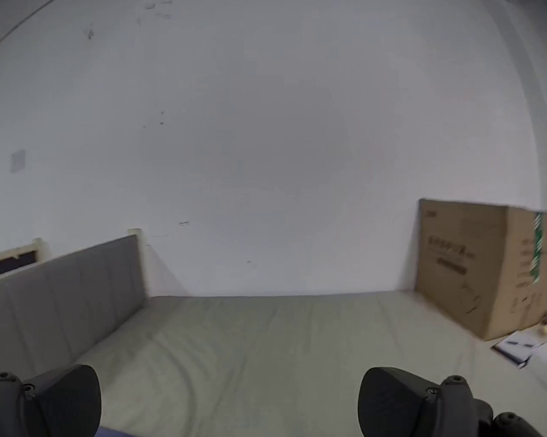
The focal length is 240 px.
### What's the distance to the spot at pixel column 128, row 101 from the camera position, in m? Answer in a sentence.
The range from the camera to the spot at pixel column 128, row 101 is 1.125 m.

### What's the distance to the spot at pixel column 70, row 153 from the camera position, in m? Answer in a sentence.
The range from the camera to the spot at pixel column 70, row 153 is 1.130 m.

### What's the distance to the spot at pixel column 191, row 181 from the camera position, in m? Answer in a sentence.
The range from the camera to the spot at pixel column 191, row 181 is 1.170 m.

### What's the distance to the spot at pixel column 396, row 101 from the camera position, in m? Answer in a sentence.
The range from the camera to the spot at pixel column 396, row 101 is 1.152 m.

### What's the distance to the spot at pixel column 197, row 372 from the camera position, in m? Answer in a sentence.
The range from the camera to the spot at pixel column 197, row 372 is 0.577 m.

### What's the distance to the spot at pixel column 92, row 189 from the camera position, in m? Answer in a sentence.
The range from the camera to the spot at pixel column 92, row 189 is 1.154 m.

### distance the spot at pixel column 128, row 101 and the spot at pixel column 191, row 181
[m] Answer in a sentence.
Going straight from the spot at pixel column 128, row 101 to the spot at pixel column 191, row 181 covers 0.635 m.

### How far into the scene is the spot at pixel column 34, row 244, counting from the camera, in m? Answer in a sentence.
The distance from the camera to the spot at pixel column 34, row 244 is 1.073 m.

